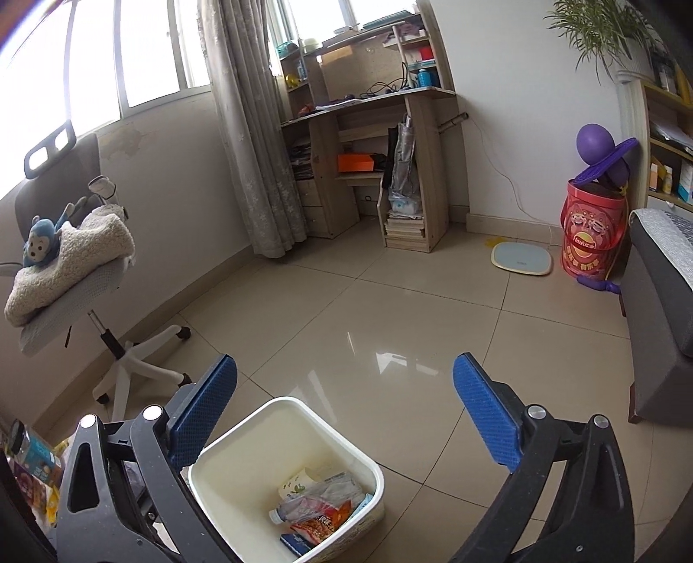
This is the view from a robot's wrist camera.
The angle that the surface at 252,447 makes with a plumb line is 13°.
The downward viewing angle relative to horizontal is 32°.
